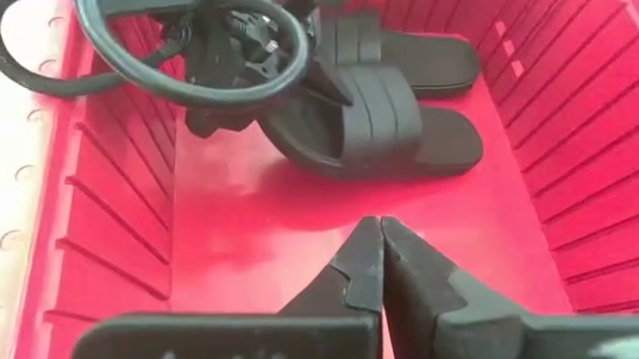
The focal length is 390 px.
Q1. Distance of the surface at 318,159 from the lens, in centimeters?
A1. 33.6 cm

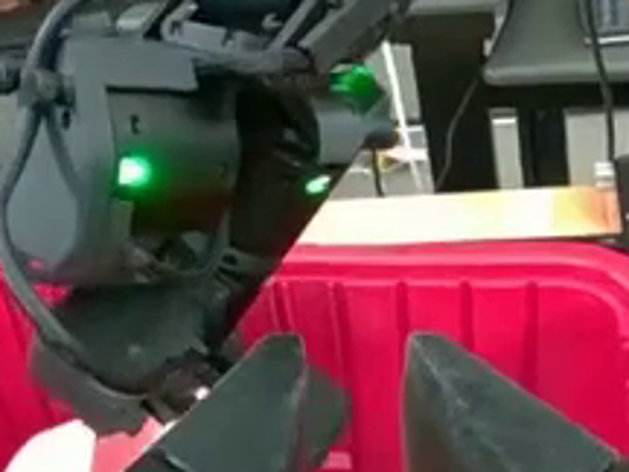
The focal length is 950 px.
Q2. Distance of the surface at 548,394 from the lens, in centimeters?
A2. 49.6 cm

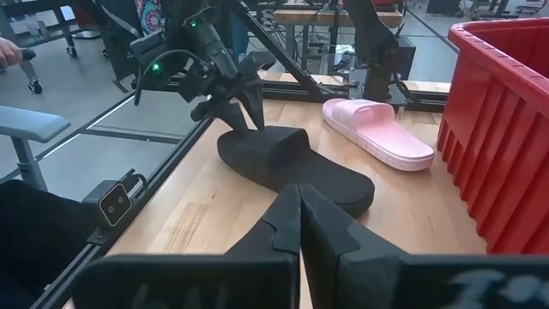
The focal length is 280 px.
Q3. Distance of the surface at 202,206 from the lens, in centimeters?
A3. 41.2 cm

